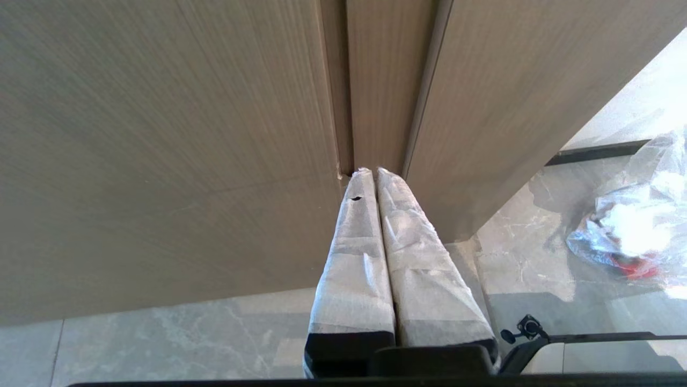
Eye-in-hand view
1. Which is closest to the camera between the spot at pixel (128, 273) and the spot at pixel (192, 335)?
the spot at pixel (128, 273)
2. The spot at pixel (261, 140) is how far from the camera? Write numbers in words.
two hundred thirty millimetres
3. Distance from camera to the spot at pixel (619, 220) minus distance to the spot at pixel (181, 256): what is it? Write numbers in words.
two hundred sixty-three millimetres
